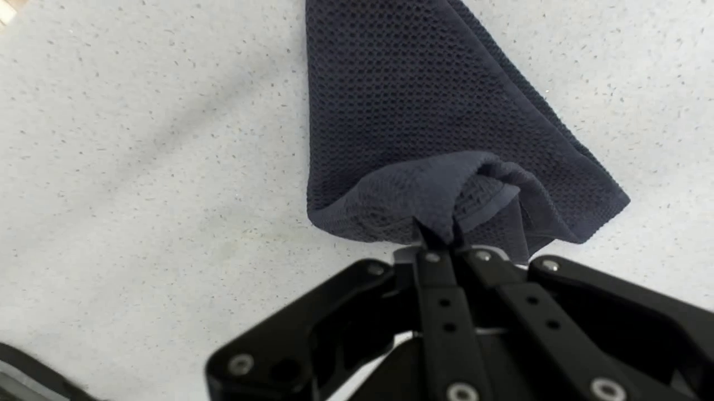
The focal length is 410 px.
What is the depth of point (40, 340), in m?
0.43
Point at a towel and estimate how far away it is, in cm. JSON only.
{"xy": [400, 110], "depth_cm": 28.6}
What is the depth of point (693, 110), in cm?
29.1
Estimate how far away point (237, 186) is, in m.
0.33
